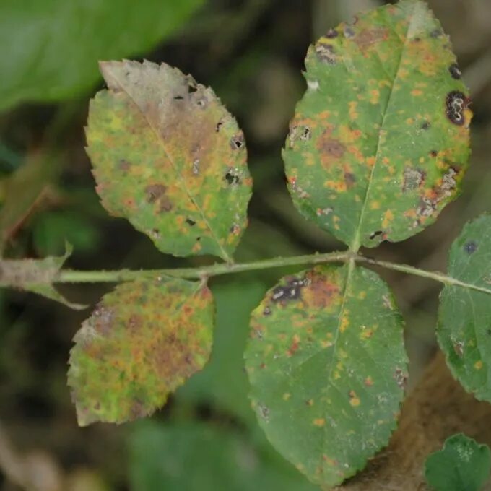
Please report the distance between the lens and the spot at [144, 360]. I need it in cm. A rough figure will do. Looks like 17 centimetres.
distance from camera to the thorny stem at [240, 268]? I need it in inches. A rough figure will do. About 7 inches from the camera.
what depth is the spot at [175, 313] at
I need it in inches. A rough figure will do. I'd say 7 inches.
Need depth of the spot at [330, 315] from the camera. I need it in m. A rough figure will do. Estimated at 0.17 metres.
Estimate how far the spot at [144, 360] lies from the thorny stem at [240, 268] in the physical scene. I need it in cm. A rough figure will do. I'd say 2 centimetres.
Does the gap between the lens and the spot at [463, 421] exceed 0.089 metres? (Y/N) Y
